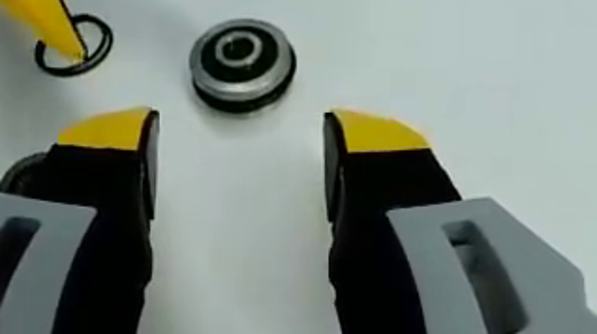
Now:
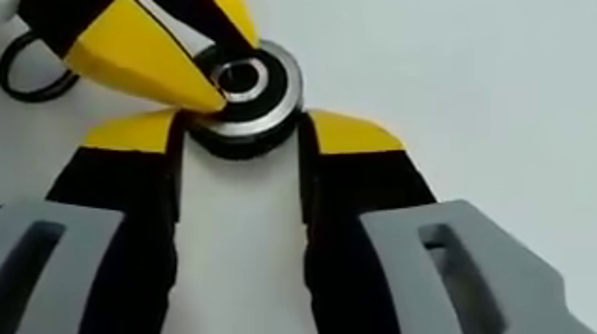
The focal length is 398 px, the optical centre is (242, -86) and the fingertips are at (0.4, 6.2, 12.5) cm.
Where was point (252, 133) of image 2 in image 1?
[247, 91]
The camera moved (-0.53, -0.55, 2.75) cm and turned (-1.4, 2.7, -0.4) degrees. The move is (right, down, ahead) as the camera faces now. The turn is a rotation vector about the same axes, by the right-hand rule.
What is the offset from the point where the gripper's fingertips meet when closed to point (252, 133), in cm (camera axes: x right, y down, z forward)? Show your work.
Match in image 1: (247, 91)
Lens distortion: too large to triangulate
Depth by eye ≈ 10.4 cm
Right of the camera ≈ 0.3 cm
Down from the camera ≈ 6.4 cm
Offset = (right, down, depth) - fingertips = (0.3, 6.4, 10.4) - (0.4, 6.2, 12.5) = (-0.1, 0.2, -2.1) cm
Between the fingers? yes
